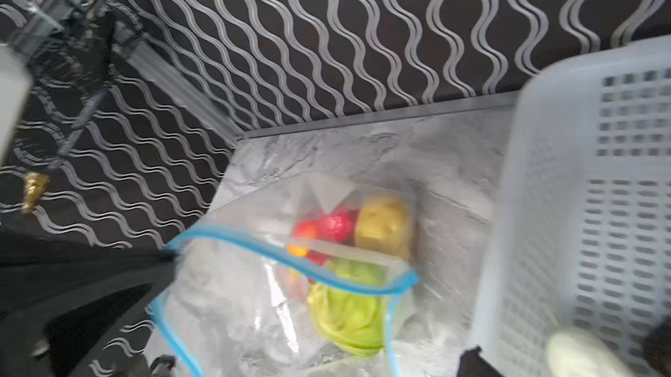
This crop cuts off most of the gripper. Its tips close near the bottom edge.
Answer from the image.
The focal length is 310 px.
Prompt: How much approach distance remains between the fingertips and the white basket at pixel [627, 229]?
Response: Approx. 15.3 cm.

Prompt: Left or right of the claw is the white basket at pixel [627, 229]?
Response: Right.

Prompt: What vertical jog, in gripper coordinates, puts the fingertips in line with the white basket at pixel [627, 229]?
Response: 5.2 cm down.

